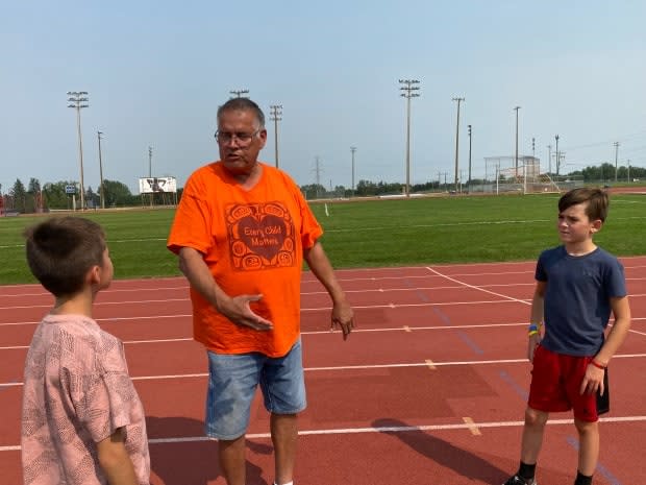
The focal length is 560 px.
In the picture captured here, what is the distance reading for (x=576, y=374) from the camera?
2814mm

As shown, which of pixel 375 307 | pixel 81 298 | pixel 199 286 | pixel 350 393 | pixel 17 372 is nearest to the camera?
pixel 81 298

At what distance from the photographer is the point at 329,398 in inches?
180

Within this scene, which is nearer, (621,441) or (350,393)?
(621,441)

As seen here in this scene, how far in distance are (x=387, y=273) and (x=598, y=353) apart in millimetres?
8876

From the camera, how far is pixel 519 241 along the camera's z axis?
16219mm

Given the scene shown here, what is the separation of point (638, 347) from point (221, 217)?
5.03m

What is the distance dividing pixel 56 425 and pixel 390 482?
2110 mm

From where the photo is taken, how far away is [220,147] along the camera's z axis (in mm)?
2549

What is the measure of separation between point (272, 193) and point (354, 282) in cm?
817

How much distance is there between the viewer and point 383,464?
3.46 meters

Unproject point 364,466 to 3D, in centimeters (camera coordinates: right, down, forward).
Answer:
(25, 137, 343)

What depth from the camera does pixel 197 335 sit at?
2.65m

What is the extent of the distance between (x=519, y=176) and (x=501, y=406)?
7406cm

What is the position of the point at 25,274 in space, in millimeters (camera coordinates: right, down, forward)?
(-7032, 764, 13219)

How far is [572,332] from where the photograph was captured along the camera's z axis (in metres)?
2.80

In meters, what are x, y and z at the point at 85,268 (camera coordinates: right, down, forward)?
(-0.75, 0.08, 1.76)

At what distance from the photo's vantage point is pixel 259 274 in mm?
2508

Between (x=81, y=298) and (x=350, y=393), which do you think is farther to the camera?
(x=350, y=393)

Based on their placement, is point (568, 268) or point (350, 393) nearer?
point (568, 268)

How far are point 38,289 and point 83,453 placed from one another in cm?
1061

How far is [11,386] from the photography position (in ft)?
17.0

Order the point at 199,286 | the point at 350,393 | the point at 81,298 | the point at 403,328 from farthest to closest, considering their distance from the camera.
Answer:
1. the point at 403,328
2. the point at 350,393
3. the point at 199,286
4. the point at 81,298
